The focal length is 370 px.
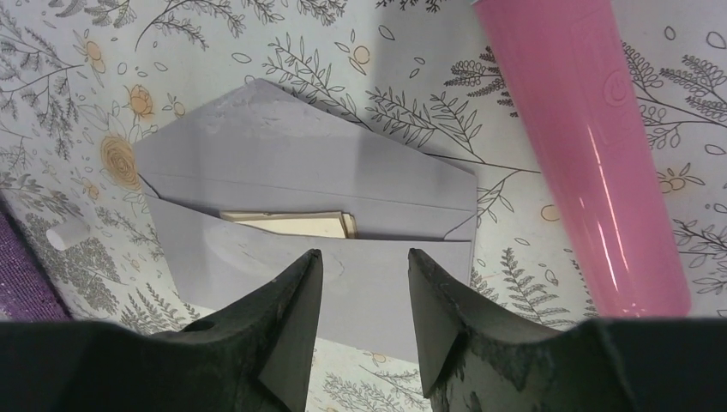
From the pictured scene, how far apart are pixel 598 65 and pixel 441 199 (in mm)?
86

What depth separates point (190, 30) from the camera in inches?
7.33

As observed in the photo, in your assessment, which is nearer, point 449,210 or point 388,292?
point 449,210

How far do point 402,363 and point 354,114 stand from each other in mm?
159

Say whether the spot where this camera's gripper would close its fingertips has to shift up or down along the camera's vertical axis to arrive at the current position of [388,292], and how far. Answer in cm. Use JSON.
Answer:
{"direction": "down", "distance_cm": 2.9}

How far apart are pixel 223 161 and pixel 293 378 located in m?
0.16

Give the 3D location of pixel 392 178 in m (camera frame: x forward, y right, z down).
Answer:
(0.181, 0.012, -0.016)

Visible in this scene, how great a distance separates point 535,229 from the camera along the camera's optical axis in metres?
0.17

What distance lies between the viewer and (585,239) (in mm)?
134

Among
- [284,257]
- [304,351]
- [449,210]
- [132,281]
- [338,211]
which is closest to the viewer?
[304,351]

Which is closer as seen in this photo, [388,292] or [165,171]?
[388,292]

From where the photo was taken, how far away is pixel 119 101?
0.23 m

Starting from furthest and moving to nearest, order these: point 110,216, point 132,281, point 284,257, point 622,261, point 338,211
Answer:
1. point 132,281
2. point 110,216
3. point 284,257
4. point 338,211
5. point 622,261

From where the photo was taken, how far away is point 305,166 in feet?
0.63

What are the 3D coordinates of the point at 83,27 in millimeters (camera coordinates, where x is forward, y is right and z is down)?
(211, -163, -105)

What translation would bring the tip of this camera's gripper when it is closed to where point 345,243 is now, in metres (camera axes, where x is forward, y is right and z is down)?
(0.060, -0.012, 0.000)

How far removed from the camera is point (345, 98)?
172 mm

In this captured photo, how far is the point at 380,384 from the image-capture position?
255 mm

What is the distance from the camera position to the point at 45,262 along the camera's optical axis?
36.2 cm

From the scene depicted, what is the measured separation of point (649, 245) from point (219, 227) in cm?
22.6

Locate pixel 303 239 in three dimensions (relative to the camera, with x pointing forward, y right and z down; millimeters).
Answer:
(220, -38, 17)

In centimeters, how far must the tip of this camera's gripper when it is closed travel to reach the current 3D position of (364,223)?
5.2

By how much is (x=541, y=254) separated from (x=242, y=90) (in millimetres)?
167

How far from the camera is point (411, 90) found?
160 millimetres

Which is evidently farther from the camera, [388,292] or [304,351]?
[388,292]

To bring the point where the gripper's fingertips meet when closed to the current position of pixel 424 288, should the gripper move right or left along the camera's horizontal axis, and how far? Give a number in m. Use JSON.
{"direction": "right", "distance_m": 0.017}

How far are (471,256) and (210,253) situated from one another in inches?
7.01
